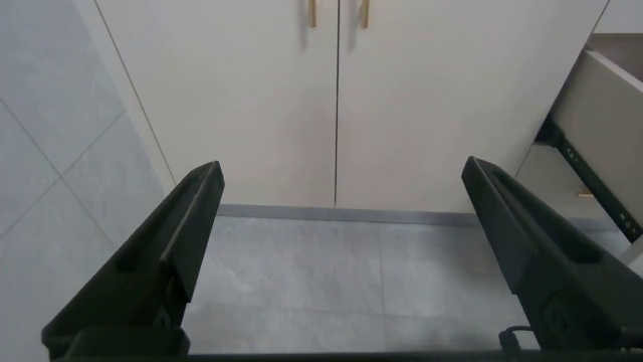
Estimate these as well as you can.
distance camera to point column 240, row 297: 0.853 m.
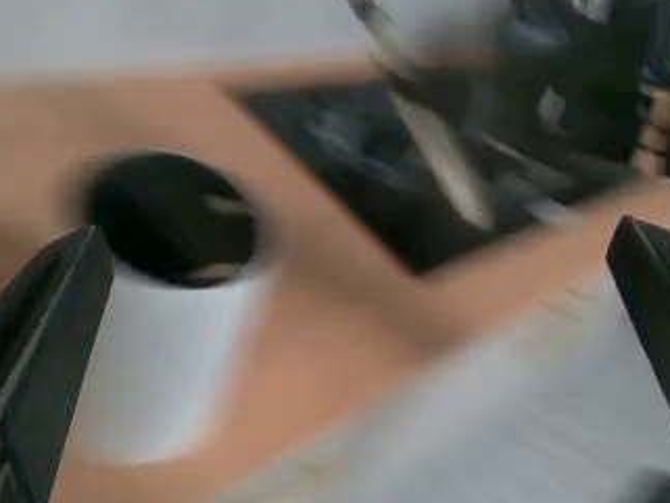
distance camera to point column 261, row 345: 0.671 m.
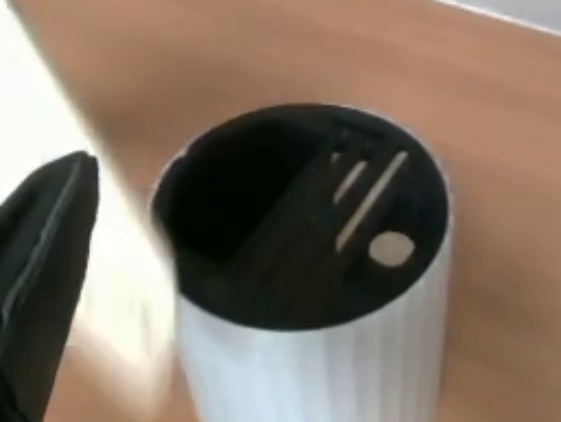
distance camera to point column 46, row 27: 0.870 m.
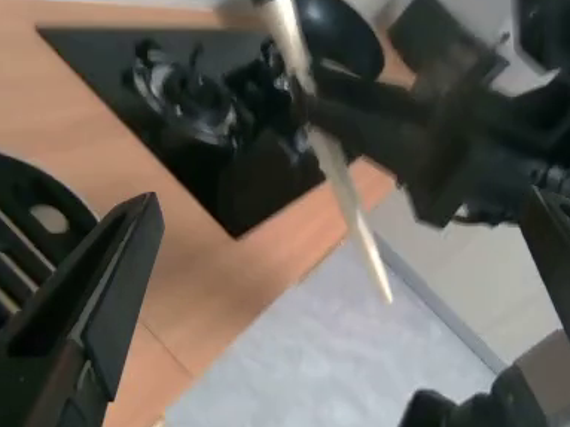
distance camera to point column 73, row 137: 0.611 m.
